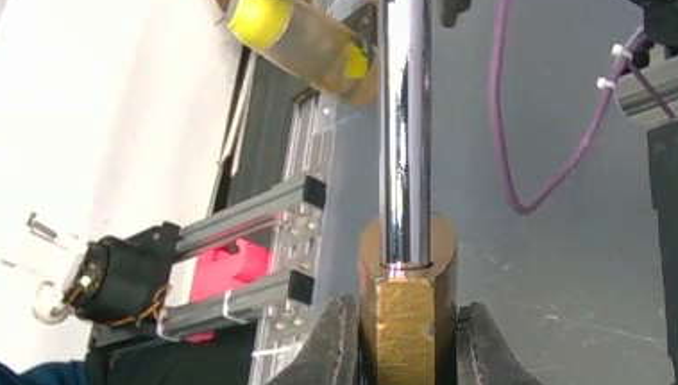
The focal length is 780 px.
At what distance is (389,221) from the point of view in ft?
0.387

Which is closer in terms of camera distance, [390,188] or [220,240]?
[390,188]

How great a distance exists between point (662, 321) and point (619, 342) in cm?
3.4

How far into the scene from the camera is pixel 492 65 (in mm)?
711

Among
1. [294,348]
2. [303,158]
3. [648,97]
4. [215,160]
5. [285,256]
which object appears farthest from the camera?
[215,160]

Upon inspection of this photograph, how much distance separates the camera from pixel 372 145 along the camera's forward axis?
810mm

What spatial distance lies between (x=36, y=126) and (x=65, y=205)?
229 millimetres

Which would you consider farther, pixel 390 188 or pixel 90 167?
pixel 90 167

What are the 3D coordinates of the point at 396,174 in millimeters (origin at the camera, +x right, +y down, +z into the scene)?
(9, -3, 118)

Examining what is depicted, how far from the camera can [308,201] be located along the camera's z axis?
32.75 inches

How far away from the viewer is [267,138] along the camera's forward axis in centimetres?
251.8

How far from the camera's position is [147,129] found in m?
2.464

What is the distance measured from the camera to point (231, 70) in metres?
2.734

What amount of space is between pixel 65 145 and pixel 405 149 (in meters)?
2.288

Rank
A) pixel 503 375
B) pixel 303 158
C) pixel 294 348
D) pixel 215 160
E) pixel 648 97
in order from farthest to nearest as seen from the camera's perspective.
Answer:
pixel 215 160, pixel 303 158, pixel 294 348, pixel 648 97, pixel 503 375

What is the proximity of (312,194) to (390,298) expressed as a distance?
0.723 m

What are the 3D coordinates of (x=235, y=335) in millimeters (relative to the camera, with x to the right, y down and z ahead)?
(-113, 161, 881)

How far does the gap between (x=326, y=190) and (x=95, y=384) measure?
0.453m

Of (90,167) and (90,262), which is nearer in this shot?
(90,262)

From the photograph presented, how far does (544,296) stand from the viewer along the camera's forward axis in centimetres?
56.8

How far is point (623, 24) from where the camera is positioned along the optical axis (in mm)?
607

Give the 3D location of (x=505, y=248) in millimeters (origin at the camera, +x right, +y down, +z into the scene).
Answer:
(135, 45, 617)

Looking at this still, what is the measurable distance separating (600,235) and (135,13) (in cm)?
222.1
